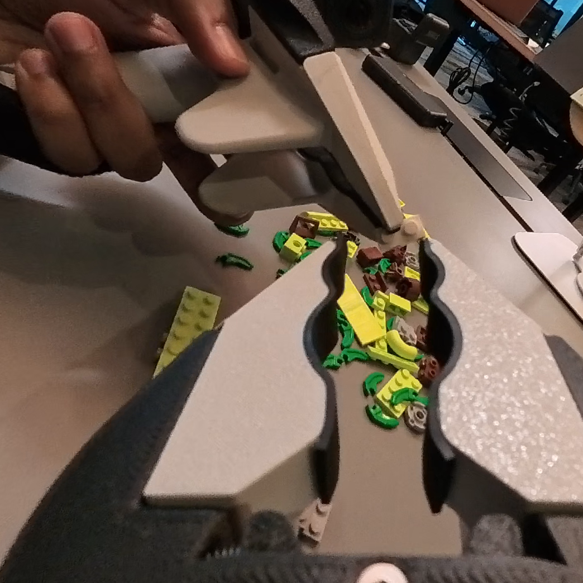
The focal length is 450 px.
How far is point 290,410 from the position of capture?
7.8 cm

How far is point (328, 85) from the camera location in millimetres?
148

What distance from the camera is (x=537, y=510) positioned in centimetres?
5.7

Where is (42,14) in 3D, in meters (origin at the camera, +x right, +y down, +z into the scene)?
(-0.088, -0.103, 0.188)

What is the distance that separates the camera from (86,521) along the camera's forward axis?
0.068 meters

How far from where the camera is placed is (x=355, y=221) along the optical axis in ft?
0.546

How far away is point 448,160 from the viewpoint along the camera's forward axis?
536mm

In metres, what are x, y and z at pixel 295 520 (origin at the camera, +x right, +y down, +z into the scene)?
(0.004, 0.085, 0.172)

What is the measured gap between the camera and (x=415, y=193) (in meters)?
0.427

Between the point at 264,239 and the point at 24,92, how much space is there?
13.8cm

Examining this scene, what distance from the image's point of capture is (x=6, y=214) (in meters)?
0.222

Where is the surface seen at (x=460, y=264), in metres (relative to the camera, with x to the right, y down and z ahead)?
(0.045, -0.007, 0.111)

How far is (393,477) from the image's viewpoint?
0.205 meters
